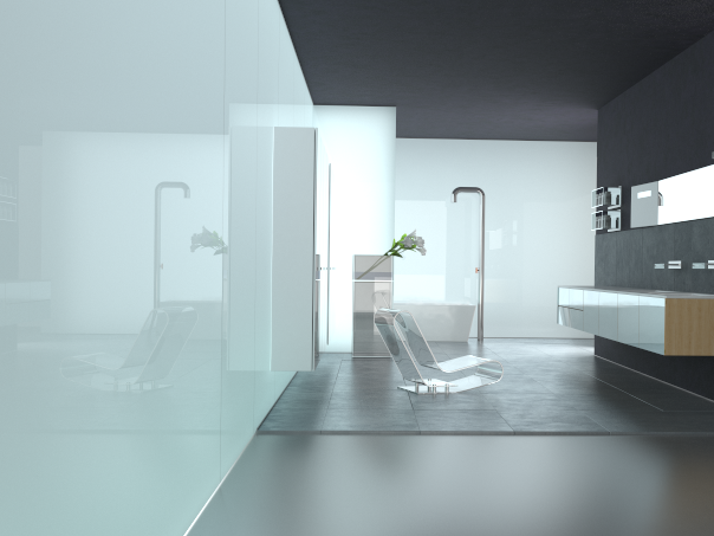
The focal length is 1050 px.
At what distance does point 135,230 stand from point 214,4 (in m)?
2.35

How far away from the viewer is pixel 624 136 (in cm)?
1426

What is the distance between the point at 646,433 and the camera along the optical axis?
8.38 meters

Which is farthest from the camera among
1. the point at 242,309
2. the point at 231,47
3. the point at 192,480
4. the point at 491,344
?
the point at 491,344

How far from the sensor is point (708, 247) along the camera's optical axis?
10.5 meters

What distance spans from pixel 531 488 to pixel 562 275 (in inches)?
547

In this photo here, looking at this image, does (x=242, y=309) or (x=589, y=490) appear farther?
(x=242, y=309)

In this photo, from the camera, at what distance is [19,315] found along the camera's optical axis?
2.72 meters

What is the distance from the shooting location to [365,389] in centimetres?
1123

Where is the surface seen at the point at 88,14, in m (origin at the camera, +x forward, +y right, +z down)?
(3.34, -0.83, -0.79)

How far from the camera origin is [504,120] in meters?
17.3

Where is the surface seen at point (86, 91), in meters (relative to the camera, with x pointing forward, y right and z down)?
(3.33, -0.84, -0.55)

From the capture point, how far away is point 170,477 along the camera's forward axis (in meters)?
4.79

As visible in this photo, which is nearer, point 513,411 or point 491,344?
point 513,411

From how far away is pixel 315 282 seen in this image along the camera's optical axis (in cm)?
958

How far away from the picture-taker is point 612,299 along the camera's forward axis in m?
11.7

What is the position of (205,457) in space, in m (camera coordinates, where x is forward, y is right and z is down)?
(5.79, -0.83, 1.04)

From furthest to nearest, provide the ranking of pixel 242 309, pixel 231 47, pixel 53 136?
pixel 242 309 > pixel 231 47 > pixel 53 136

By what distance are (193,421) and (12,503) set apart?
2.72 metres

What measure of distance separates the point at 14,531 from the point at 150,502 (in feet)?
5.54

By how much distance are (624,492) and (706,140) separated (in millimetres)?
5678

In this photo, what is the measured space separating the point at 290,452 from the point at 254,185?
2.06 m

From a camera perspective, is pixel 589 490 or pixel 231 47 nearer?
pixel 589 490
